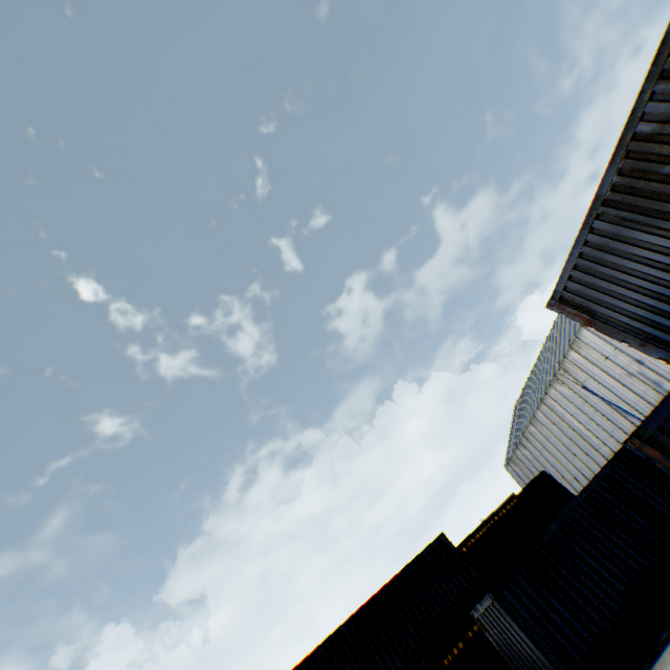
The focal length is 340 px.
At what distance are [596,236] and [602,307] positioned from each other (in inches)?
65.2

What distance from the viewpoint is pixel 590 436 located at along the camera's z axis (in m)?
35.4

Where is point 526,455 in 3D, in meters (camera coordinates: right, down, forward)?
(26.00, 16.46, 45.59)

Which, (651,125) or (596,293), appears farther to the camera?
(596,293)

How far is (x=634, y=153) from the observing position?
6.26 metres

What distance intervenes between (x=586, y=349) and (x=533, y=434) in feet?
50.2

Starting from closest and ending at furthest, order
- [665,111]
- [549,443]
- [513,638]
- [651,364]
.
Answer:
[665,111] < [513,638] < [651,364] < [549,443]

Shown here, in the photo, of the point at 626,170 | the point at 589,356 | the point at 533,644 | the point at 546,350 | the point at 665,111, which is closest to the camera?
the point at 665,111

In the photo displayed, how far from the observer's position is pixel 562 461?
1569 inches

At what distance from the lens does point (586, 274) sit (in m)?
7.74

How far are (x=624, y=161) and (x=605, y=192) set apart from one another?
22.8 inches

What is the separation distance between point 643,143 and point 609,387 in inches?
1348

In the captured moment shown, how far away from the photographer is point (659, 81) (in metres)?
5.64

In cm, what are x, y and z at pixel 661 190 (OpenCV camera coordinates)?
(599, -266, 615)

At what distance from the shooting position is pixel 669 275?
6.53m

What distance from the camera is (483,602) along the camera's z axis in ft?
32.8

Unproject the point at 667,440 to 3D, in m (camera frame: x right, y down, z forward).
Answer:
(5.36, 1.70, 5.41)

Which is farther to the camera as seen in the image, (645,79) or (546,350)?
(546,350)

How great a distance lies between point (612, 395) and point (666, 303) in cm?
3253

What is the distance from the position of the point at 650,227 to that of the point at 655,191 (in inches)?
26.5

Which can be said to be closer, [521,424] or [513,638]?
[513,638]

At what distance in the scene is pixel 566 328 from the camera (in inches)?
1508

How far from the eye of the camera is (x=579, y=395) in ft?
116
